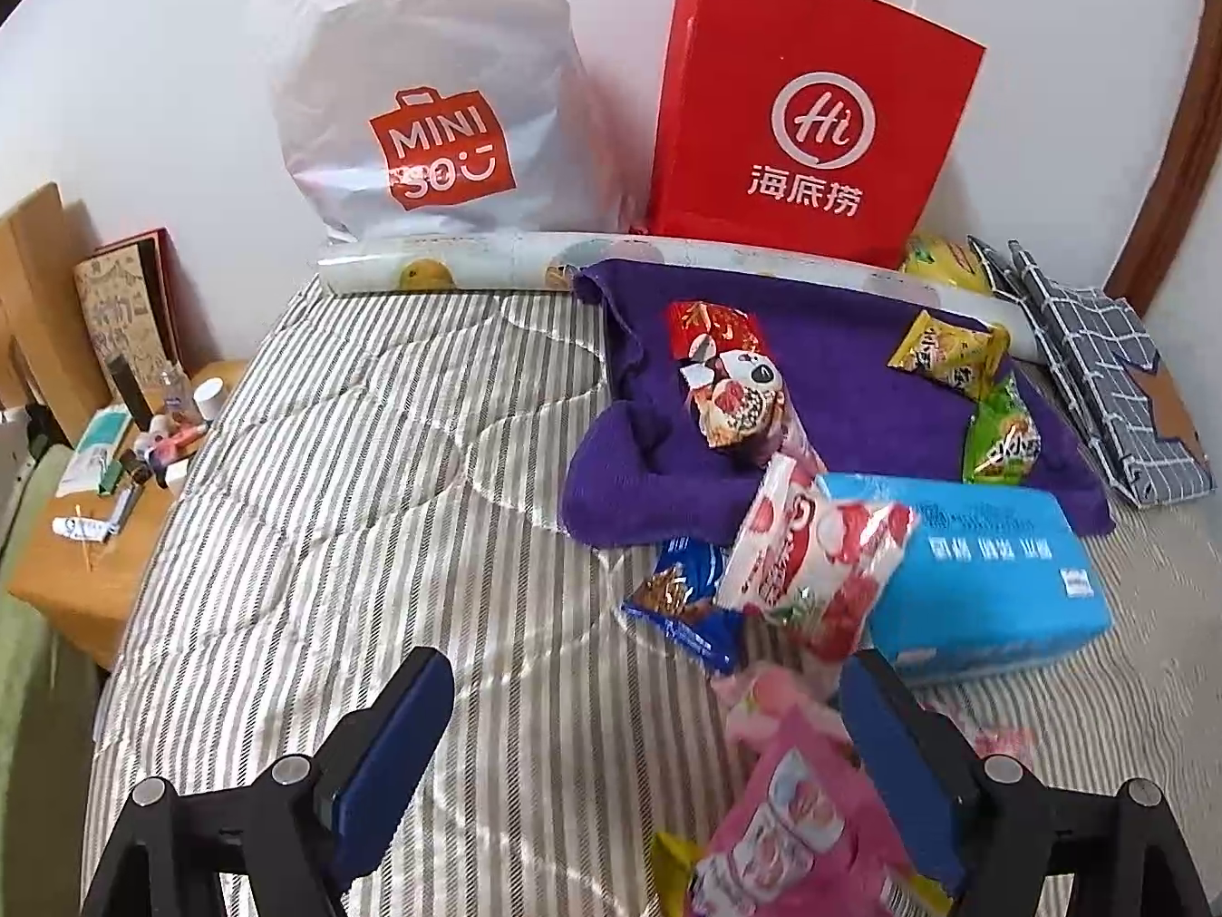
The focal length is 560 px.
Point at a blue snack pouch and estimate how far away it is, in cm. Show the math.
Location: (679, 593)
Edges: (655, 567), (741, 627)
Span in pixels = sqrt((741 - 655)^2 + (627 - 567)^2) = 105 px
Real span: about 4.4 cm
Depth = focal length * real span / span in pixels = 560 * 4.4 / 105 = 23.5 cm
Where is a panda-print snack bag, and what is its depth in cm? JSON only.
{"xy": [739, 401], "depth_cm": 24.9}
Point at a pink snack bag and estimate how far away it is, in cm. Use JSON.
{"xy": [800, 883], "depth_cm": 11.8}
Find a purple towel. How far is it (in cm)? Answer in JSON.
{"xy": [644, 478], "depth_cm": 23.4}
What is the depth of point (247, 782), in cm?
15.6
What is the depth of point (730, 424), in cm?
24.6
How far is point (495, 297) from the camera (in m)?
0.381
